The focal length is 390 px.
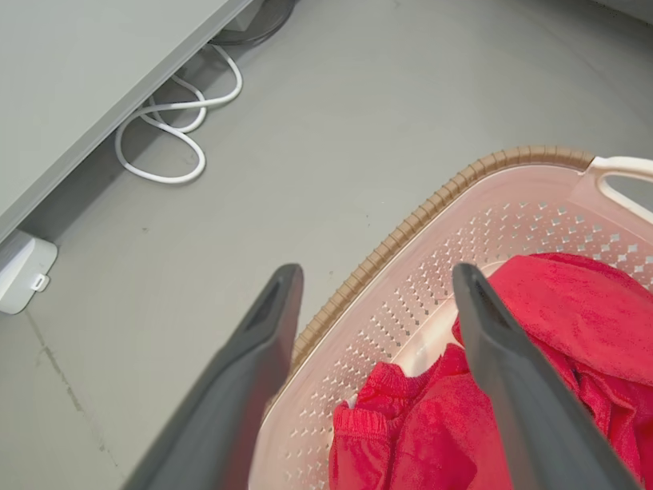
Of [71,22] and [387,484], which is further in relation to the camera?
[71,22]

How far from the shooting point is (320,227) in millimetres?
425

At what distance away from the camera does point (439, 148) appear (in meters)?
0.415

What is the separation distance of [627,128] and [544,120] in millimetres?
82

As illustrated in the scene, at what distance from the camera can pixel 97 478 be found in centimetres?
39.8

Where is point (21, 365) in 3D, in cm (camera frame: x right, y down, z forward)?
(-33.8, 13.5, 47.8)

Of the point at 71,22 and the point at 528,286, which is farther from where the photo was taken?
the point at 71,22

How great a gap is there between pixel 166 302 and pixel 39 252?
0.185m

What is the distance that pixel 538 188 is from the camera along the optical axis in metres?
0.235

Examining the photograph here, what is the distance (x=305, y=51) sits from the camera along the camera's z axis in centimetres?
53.4

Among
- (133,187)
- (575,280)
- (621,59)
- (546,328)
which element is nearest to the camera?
(546,328)

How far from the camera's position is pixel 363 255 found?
395 millimetres

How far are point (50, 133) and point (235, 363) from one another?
1.549ft

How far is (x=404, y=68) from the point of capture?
0.474 m

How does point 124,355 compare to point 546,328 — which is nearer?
point 546,328

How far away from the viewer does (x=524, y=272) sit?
21.5cm

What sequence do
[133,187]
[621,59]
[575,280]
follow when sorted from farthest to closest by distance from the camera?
[133,187] → [621,59] → [575,280]

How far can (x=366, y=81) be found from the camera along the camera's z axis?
0.483 m

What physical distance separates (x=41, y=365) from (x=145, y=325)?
0.434 feet

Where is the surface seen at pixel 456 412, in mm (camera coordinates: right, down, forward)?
(78, 101, 225)

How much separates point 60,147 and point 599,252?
52.7cm

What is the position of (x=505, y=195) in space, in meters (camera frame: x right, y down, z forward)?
(0.117, -0.033, 0.242)

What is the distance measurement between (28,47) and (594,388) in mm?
531
